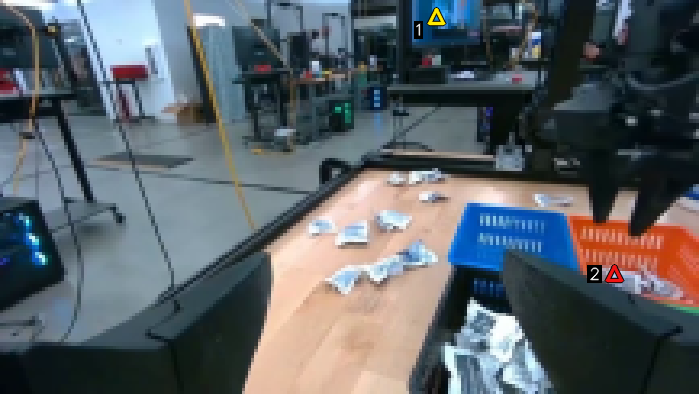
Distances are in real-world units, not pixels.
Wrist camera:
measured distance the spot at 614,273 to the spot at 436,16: 958mm.
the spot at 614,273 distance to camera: 374mm.
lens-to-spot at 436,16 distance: 1084mm.
